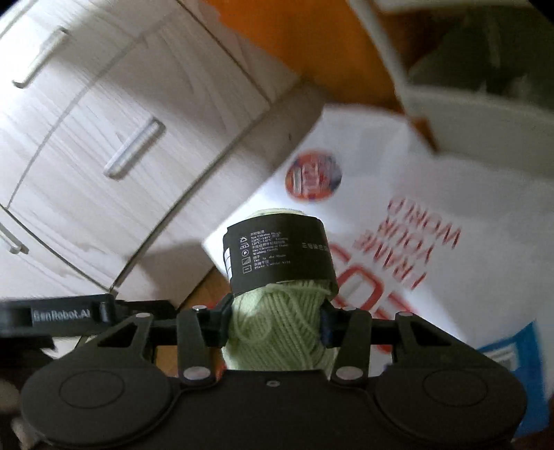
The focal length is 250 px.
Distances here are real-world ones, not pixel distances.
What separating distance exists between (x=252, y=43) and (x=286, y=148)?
7.90 inches

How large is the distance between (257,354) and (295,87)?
44.7 centimetres

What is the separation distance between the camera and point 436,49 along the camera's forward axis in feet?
0.85

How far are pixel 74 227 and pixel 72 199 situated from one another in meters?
0.04

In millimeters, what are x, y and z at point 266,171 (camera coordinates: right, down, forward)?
(-27, -119, 427)

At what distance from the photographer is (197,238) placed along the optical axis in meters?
0.38

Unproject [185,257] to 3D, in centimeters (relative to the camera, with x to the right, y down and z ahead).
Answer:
(-14.5, 2.4, 37.0)

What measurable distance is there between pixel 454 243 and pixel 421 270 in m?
0.05

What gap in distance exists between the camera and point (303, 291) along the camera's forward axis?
107 mm

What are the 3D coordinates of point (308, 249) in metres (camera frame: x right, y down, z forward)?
(0.012, 0.004, 0.115)

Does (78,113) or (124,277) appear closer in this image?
(78,113)

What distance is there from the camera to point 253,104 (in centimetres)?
37.4

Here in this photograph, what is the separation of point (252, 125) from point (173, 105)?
0.13 metres

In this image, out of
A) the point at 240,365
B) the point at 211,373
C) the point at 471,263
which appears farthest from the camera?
the point at 471,263

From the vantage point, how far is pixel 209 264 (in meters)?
0.40

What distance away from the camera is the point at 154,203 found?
314 millimetres

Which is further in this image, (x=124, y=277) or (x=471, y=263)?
(x=124, y=277)

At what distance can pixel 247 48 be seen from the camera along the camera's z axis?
0.33 meters

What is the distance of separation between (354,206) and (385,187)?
46 mm

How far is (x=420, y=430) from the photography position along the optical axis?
35 millimetres

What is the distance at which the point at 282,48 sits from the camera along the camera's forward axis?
0.31m

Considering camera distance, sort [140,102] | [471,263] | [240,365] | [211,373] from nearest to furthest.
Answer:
[211,373]
[240,365]
[471,263]
[140,102]

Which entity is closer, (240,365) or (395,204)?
(240,365)
